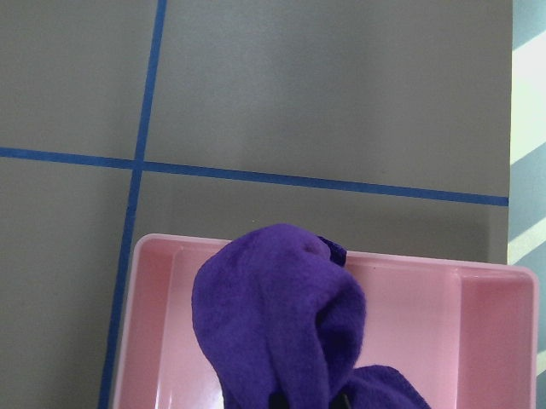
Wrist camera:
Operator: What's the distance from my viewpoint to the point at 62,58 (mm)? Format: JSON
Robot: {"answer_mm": 425}
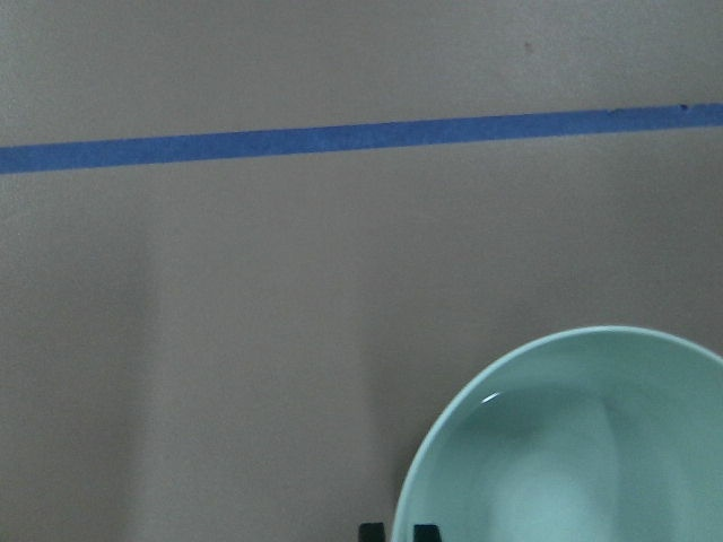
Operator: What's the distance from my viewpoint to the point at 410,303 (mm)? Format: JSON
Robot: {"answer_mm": 181}
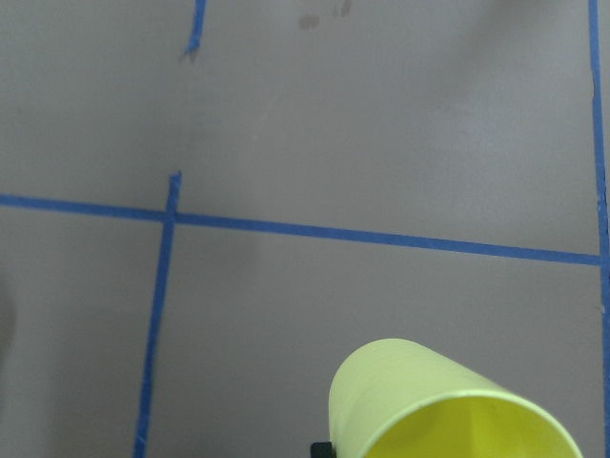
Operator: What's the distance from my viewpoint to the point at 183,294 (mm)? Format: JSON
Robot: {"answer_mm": 398}
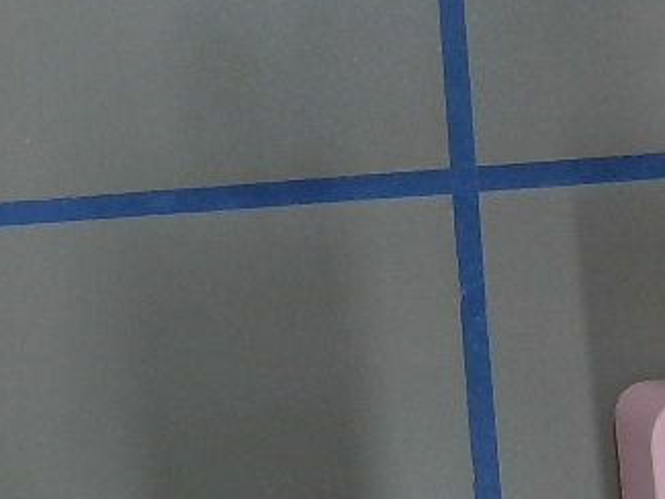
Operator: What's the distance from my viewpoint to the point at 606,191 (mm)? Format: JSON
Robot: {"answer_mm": 363}
